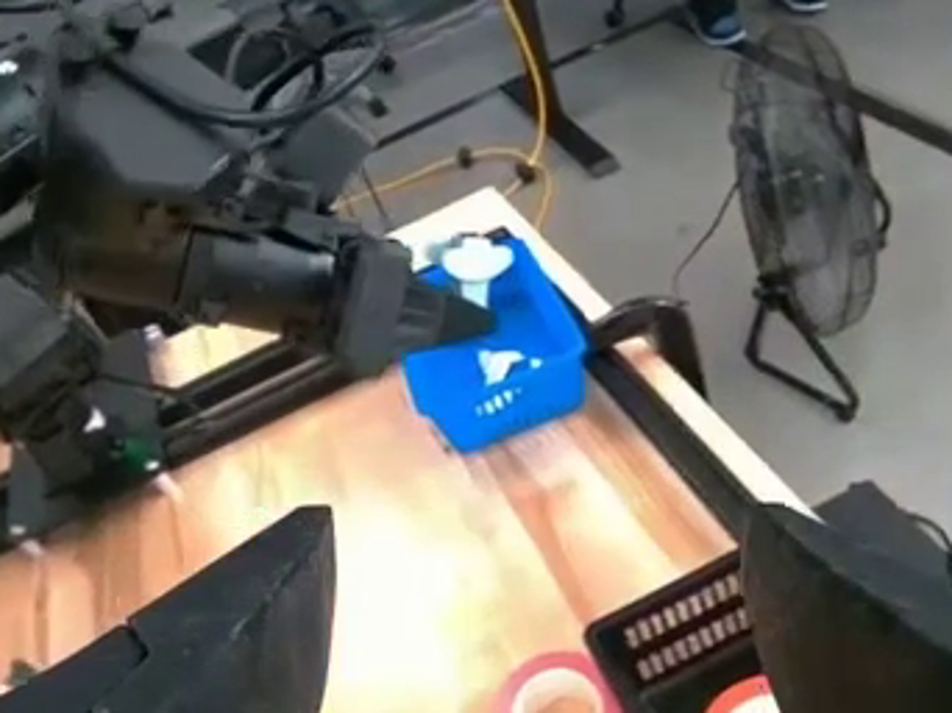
Query: camera image wise should i go up or down to be aiming at the black slotted basket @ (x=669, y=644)
Result: down
Query: What forward advance puts the fingertips level with the black slotted basket?
Result: around 26.8 cm
Query: I'm aiming for the black slotted basket: left or right from here?
Result: right
